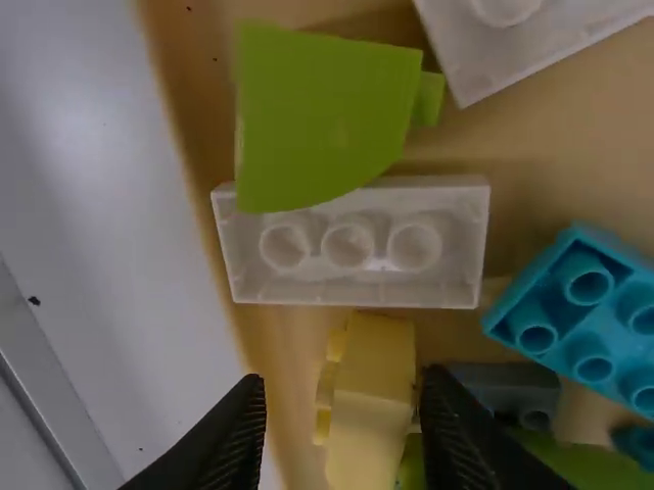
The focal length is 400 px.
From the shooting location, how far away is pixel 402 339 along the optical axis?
92mm

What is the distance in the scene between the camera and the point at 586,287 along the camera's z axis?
0.260 feet

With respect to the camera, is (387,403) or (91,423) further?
(91,423)

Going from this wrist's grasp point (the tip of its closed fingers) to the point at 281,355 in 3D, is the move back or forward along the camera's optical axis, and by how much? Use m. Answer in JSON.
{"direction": "forward", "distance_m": 0.026}

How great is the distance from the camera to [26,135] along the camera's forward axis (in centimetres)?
11.4

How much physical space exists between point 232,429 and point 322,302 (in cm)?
3.0

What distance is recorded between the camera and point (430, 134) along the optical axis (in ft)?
0.28

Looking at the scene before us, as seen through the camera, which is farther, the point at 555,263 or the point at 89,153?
the point at 89,153

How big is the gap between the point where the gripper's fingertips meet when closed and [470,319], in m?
0.04

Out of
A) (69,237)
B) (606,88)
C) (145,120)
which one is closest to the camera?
(606,88)

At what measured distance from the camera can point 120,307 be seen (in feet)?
0.45

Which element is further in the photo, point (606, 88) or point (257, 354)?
point (257, 354)

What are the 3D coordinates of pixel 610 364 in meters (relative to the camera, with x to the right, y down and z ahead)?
(0.060, 0.025, 0.086)

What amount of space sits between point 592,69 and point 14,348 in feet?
0.61

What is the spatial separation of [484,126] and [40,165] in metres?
0.12

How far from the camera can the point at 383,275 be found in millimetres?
85

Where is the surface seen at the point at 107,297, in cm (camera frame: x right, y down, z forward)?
(-7.8, 1.7, 13.6)

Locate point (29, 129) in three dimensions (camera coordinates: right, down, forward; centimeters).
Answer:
(-8.8, -3.4, 11.3)

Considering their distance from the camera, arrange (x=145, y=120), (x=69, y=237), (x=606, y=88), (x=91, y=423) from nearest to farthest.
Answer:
(x=606, y=88), (x=145, y=120), (x=69, y=237), (x=91, y=423)

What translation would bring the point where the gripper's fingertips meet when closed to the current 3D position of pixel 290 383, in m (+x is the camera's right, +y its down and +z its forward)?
(-0.015, 0.009, 0.033)

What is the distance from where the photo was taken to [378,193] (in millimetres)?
77

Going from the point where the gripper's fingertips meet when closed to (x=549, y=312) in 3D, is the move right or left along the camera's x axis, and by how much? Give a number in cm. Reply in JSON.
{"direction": "right", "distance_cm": 4.4}

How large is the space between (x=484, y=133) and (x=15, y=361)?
16.6 cm

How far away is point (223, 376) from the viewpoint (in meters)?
0.14

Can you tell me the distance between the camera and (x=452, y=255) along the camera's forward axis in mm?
81

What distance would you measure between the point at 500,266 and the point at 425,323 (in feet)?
0.07

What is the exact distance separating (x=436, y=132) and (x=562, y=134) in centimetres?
2.6
